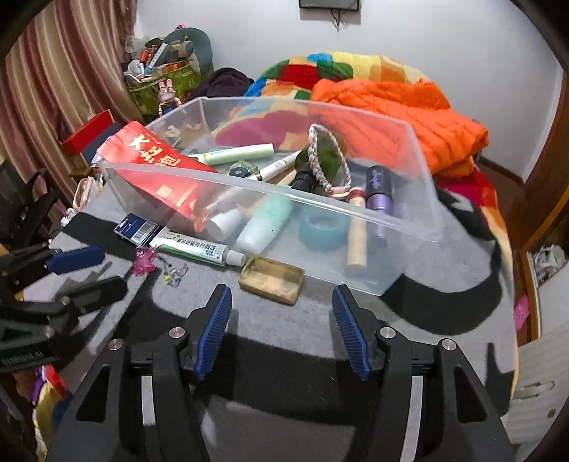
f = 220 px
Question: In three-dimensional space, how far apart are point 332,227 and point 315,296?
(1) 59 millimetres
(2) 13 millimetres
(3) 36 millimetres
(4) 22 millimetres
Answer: (1) 59 millimetres

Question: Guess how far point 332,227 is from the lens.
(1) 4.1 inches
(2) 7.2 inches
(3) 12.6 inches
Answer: (1) 4.1 inches

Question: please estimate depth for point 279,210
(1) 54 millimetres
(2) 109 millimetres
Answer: (2) 109 millimetres

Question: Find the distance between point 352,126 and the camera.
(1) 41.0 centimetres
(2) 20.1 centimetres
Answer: (2) 20.1 centimetres

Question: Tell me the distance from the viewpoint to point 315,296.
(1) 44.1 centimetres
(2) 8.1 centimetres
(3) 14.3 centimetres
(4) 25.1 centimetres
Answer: (3) 14.3 centimetres

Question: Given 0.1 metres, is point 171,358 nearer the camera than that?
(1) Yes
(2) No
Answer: (1) Yes

